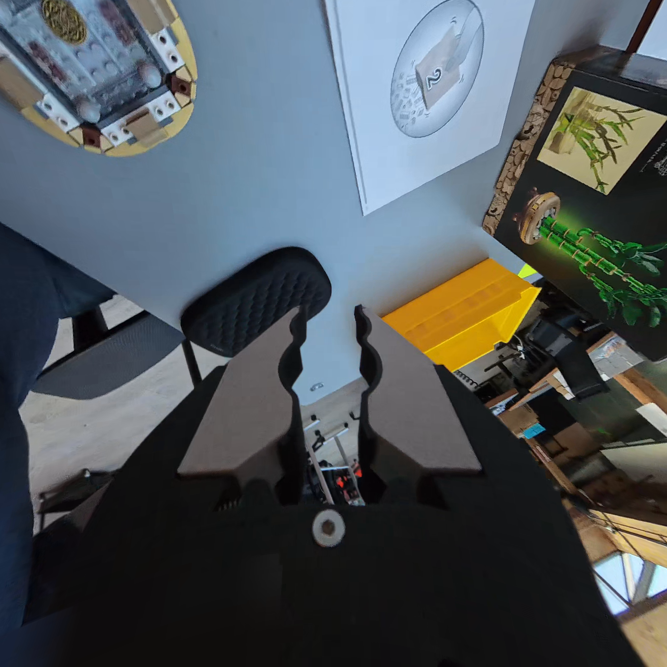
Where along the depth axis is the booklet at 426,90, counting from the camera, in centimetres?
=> 24.4
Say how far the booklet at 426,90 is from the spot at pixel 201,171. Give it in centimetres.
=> 20.4
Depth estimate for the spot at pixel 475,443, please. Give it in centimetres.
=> 6.9
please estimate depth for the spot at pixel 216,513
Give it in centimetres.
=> 5.2
